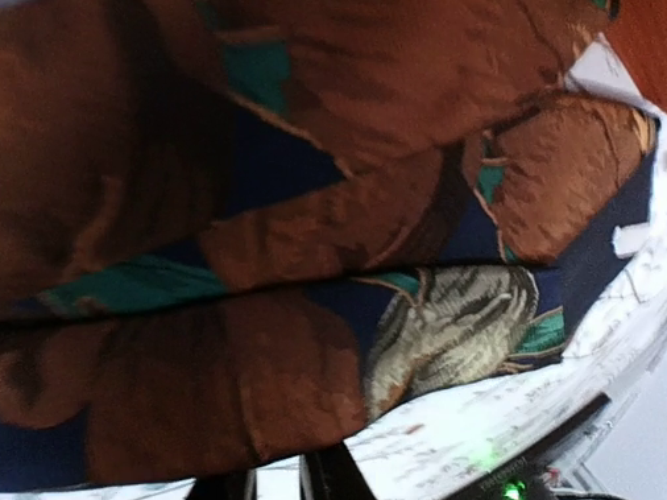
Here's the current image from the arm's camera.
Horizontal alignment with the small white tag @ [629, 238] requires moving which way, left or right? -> right
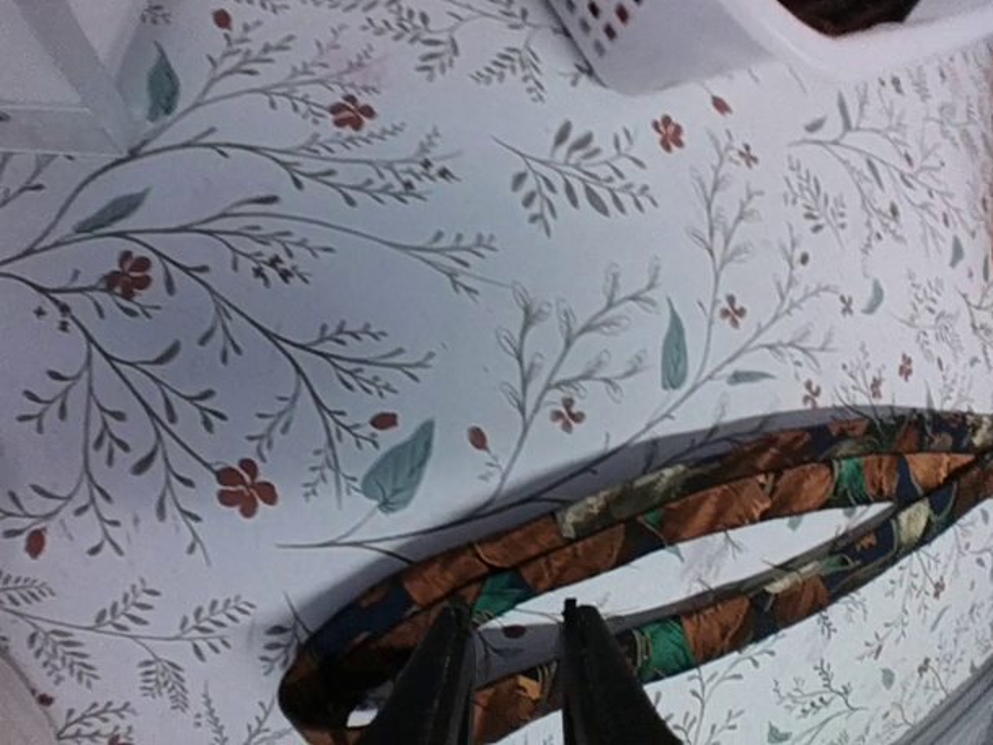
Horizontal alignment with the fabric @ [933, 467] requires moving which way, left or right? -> right
